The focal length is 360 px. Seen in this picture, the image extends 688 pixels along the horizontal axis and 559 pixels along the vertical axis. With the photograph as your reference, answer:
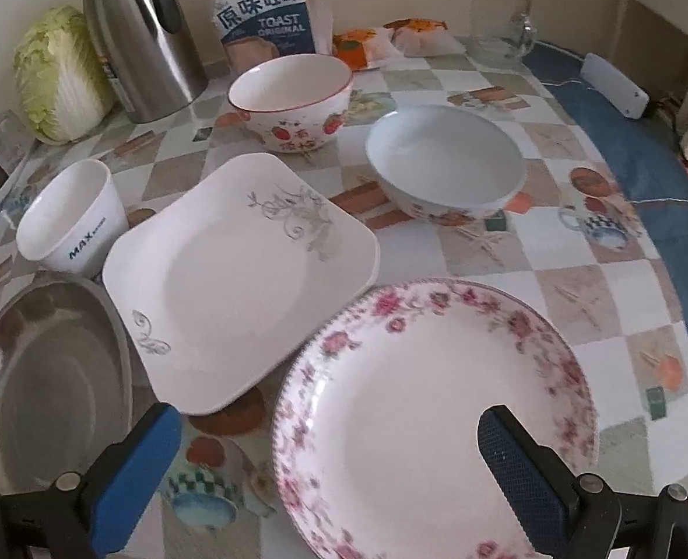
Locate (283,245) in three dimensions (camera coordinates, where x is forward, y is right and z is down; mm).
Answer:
(257, -44, -25)

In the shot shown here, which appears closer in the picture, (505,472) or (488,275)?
(505,472)

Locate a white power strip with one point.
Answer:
[615, 85]

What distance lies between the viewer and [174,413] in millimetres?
93

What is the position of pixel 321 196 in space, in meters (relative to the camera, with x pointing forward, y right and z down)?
(0.252, -0.016, -0.059)

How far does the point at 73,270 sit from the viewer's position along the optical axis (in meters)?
0.24

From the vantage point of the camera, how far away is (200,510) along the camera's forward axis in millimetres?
170

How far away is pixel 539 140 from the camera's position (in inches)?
12.40

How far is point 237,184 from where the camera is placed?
0.903 feet

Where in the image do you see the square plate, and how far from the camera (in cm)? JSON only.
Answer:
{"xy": [239, 275], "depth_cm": 24.8}

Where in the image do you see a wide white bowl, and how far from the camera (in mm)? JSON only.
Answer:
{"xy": [446, 164], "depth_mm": 265}

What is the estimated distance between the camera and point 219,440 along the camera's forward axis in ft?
0.63

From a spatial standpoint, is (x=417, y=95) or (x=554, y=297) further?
(x=417, y=95)

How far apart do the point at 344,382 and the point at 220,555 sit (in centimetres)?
13.3

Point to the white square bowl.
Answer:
(73, 222)

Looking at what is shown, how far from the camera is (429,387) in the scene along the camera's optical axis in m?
0.20

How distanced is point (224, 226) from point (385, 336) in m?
0.15

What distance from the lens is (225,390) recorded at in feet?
0.61

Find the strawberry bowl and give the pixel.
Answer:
(291, 102)

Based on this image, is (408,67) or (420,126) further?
(408,67)

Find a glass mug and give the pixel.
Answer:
(501, 30)

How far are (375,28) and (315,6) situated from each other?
3.85 inches

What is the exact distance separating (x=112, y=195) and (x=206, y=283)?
120 mm
